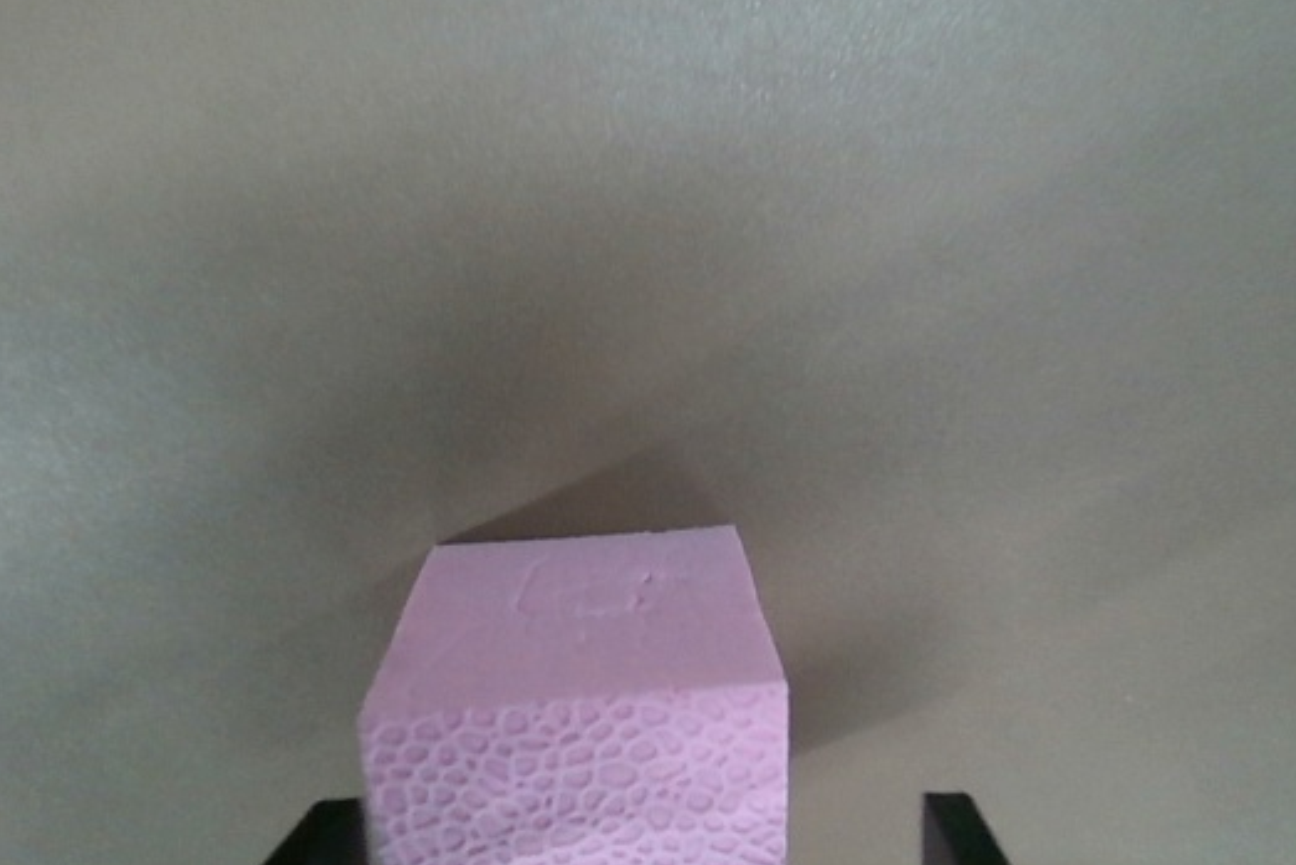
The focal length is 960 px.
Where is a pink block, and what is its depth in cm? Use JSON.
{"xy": [573, 710], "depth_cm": 12.9}
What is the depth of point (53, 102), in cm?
15.8
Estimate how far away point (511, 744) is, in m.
0.129
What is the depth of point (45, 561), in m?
0.181
